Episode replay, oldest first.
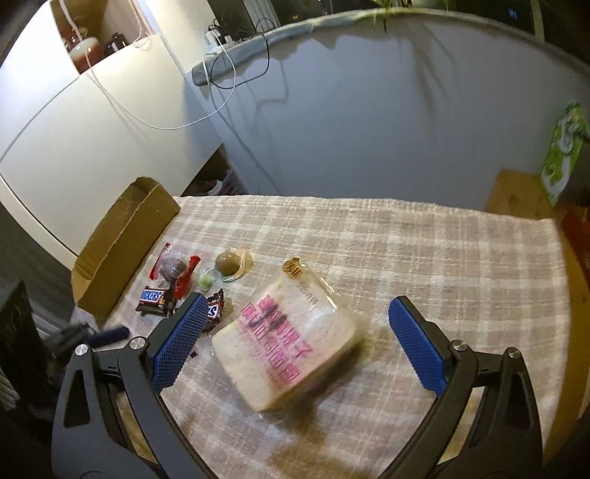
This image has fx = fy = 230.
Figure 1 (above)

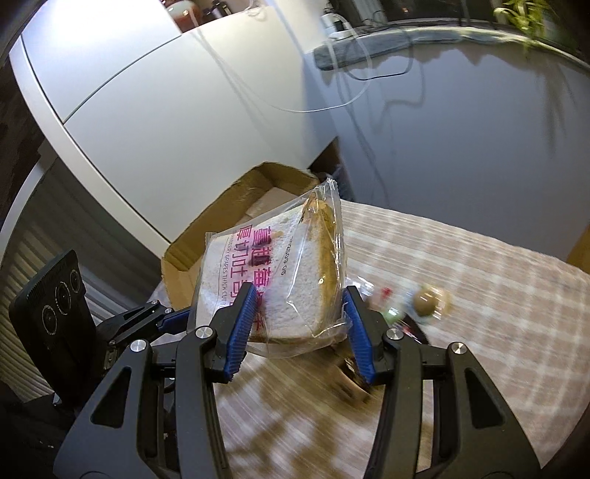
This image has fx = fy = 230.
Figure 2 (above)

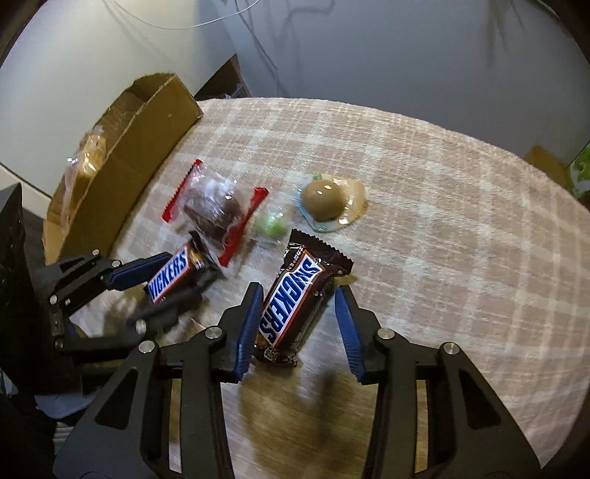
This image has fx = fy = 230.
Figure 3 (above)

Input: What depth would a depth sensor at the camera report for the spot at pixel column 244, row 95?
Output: 68.7 cm.
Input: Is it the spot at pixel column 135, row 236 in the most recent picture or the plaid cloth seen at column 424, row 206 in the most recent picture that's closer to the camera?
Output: The plaid cloth seen at column 424, row 206 in the most recent picture.
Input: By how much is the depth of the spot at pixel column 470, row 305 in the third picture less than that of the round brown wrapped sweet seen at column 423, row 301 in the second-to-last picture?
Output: 7.8 cm.
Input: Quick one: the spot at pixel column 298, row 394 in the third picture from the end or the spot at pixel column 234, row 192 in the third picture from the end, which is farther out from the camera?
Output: The spot at pixel column 234, row 192 in the third picture from the end.
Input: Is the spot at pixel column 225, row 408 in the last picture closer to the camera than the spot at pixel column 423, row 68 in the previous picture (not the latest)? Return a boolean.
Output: True
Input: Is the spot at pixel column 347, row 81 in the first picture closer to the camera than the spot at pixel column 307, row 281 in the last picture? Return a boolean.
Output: False
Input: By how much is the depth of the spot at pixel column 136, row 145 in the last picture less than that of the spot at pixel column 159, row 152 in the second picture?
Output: 21.0 cm.
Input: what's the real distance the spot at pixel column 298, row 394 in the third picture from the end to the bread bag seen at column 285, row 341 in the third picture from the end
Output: 4.1 cm.
